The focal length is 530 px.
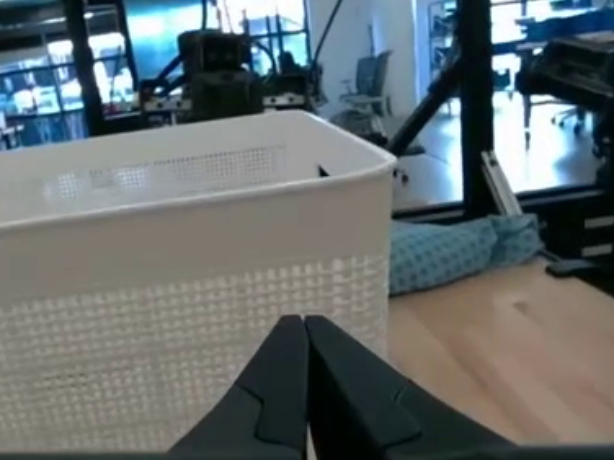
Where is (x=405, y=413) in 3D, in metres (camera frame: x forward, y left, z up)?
(0.067, -0.012, -0.023)

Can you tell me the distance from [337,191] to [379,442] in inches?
4.05

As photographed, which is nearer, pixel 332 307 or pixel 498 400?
pixel 332 307

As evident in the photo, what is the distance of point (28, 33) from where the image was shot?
14.731 feet

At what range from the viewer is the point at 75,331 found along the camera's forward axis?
6.18 inches

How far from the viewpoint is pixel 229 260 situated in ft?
0.521

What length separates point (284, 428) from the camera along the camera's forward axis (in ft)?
0.203

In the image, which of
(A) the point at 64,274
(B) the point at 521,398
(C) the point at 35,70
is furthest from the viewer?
(C) the point at 35,70

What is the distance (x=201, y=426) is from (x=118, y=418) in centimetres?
12.7

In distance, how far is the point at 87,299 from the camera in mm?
154

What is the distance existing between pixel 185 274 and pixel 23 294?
0.049 meters

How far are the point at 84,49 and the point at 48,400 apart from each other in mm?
1202

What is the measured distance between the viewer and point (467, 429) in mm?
64

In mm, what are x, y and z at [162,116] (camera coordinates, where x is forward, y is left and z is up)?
(534, 150, 117)

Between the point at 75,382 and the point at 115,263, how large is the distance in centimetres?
4.5

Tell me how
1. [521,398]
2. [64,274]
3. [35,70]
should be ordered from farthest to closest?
[35,70], [521,398], [64,274]

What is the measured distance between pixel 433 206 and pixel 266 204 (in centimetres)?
70.4

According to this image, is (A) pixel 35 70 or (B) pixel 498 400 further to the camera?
(A) pixel 35 70

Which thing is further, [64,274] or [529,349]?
[529,349]

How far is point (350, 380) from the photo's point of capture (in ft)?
0.252

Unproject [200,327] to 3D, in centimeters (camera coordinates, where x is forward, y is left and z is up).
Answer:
(16.5, 3.4, -3.1)

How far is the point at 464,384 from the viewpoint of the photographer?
1.397 ft

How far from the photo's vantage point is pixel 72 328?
0.513 feet
